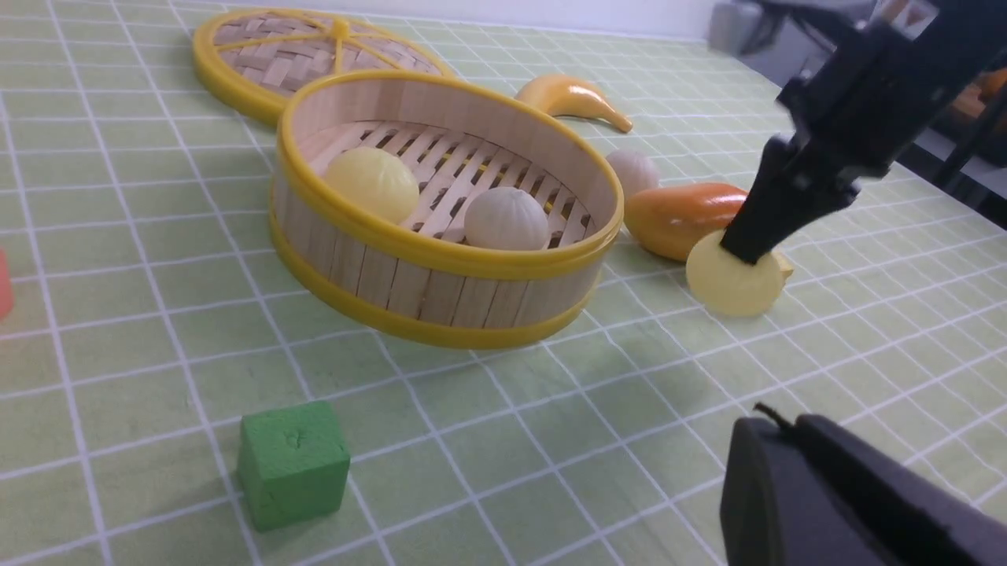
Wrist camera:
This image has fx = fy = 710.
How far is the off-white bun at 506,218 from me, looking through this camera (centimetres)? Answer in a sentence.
Looking through the camera, the off-white bun at 506,218 is about 40.7 centimetres away.
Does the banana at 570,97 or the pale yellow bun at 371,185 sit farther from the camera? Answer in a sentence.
Comparing the pale yellow bun at 371,185 and the banana at 570,97, the more distant object is the banana.
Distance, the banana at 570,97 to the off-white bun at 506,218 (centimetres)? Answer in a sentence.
The vector from the banana at 570,97 to the off-white bun at 506,218 has a length of 31.8 centimetres.
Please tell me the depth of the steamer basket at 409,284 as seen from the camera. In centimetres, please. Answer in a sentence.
The estimated depth of the steamer basket at 409,284 from the camera is 37.3 centimetres.
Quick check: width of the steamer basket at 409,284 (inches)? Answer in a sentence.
The width across the steamer basket at 409,284 works out to 7.7 inches.
